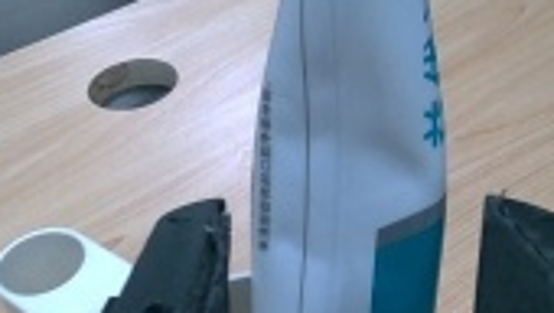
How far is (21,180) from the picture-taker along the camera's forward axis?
33.6 cm

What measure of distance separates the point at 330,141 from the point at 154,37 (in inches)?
13.69

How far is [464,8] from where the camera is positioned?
0.427 metres

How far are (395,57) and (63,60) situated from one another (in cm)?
35.6

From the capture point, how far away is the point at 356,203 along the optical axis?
0.101 metres

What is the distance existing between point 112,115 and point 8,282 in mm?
224

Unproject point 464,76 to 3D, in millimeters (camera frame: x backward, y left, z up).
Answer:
(-372, -98, 41)

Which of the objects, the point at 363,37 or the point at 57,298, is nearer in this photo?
the point at 363,37

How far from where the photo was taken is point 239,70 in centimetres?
39.6

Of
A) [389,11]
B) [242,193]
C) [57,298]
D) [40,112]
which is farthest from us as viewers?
[40,112]

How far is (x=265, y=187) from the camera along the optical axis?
0.110 m

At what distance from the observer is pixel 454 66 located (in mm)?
380

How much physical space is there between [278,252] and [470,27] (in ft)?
1.081

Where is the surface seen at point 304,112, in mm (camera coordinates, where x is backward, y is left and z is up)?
(-100, -4, 6)

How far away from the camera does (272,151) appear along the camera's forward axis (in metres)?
0.106

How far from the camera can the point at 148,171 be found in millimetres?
334

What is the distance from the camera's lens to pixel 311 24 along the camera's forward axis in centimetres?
9.6

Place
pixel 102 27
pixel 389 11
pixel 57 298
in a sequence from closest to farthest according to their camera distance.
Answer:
pixel 389 11 < pixel 57 298 < pixel 102 27

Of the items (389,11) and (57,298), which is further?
(57,298)

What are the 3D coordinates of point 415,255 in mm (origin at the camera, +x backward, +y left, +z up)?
(-103, -20, -15)

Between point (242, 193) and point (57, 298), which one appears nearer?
point (57, 298)

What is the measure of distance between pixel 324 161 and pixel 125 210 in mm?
226

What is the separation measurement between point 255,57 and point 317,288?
0.307 meters
